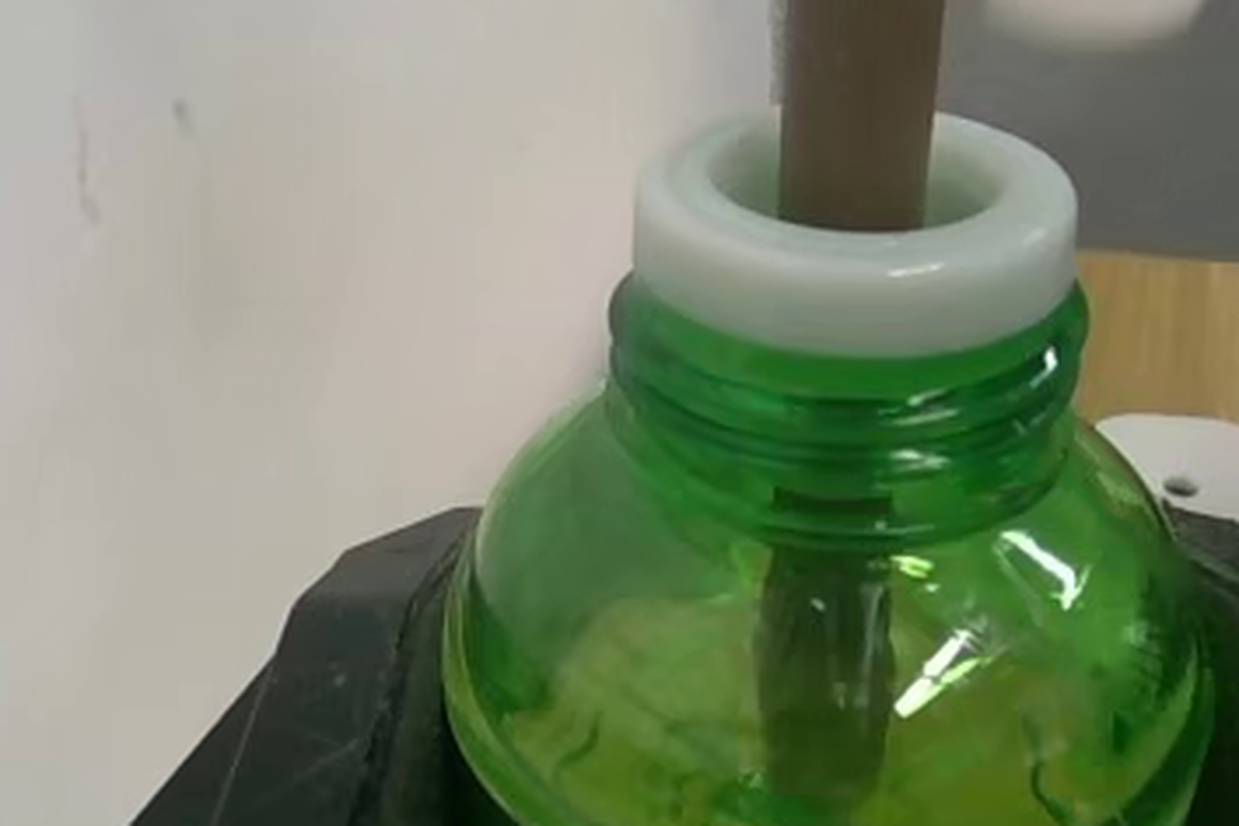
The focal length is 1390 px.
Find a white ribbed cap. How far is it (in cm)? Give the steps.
Position in the image: (967, 281)
Edge pixels: (634, 226), (1072, 243)
Size in the image = √((1072 - 634)² + (243 - 226)²) = 438 px
Actual size ≈ 2.1 cm
Distance from the camera = focal length × actual size / size in the image = 1390 × 2.1 / 438 = 6.7 cm
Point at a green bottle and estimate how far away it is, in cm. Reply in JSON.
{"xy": [827, 659], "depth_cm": 6.6}
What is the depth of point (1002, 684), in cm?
6.8
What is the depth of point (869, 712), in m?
0.066
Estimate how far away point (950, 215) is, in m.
0.071
